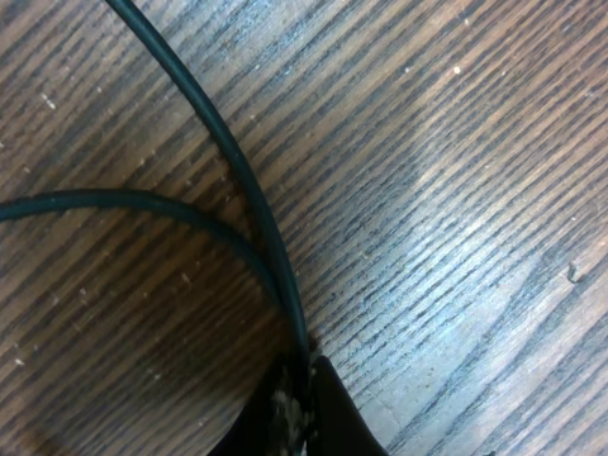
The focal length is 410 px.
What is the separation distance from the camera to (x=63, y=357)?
90mm

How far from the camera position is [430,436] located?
0.342 feet

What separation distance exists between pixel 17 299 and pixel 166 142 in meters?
0.046

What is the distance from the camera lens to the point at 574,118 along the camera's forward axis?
0.286 ft

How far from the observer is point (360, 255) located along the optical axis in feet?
0.296

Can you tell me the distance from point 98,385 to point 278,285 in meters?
0.047

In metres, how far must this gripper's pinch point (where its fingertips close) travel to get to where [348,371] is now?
0.011

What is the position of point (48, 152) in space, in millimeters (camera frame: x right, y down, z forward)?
(-49, -15, 79)

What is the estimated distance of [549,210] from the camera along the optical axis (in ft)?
0.301

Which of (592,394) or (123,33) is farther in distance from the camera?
(592,394)

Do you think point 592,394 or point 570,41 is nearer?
point 570,41

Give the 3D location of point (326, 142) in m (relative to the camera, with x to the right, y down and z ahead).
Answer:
(0.005, -0.017, 0.084)

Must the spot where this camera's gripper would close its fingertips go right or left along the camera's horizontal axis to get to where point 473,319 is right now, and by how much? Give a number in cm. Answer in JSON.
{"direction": "right", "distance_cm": 4.0}

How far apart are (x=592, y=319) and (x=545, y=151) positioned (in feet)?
0.148

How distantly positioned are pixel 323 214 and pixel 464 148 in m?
0.033

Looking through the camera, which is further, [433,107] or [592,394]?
[592,394]

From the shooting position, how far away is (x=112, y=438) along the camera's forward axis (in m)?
0.096

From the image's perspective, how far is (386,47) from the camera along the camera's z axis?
0.263ft

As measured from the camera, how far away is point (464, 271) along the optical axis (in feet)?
0.307

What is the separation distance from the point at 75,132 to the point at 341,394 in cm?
7.0

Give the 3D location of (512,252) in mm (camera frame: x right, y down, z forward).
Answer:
(48, 6, 93)

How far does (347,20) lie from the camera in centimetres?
7.8

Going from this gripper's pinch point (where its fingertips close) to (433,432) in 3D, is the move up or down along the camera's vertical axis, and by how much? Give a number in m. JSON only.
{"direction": "down", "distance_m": 0.018}

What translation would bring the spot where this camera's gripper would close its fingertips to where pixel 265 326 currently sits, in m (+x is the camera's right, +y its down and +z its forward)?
(-0.008, -0.012, -0.003)

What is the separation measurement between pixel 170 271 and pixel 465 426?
0.083 meters
